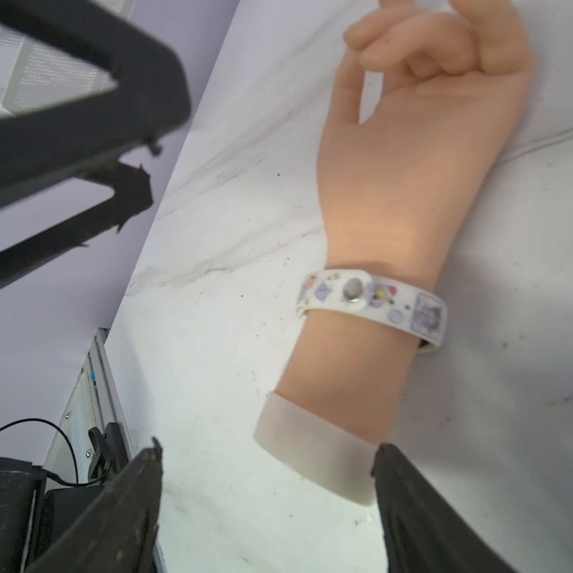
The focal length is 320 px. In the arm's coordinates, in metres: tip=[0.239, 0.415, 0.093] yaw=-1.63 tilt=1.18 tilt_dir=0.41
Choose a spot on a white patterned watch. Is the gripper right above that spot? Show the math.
White patterned watch: pixel (357, 293)
Spot straight below the gripper: (297, 464)
Gap right in the picture ~ 0.026 m
Gap up in the picture ~ 0.050 m
Picture right, in the arm's axes = (cos(yaw), sin(yaw)) = (cos(-1.63), sin(-1.63)) = (-0.059, -0.998)
Picture up, in the arm's axes = (-sin(yaw), cos(yaw)) = (0.998, -0.059)
Move = gap right * picture right + gap up * picture up = 0.026 * (-0.059, -0.998) + 0.050 * (0.998, -0.059) = (0.048, -0.029) m
New position = tip + move = (0.239, 0.415) + (0.048, -0.029) = (0.287, 0.386) m
Length of the move = sqrt(0.048**2 + (-0.029)**2) = 0.056 m
Lined up (within 0.02 m)? 0.056 >= 0.02, so no
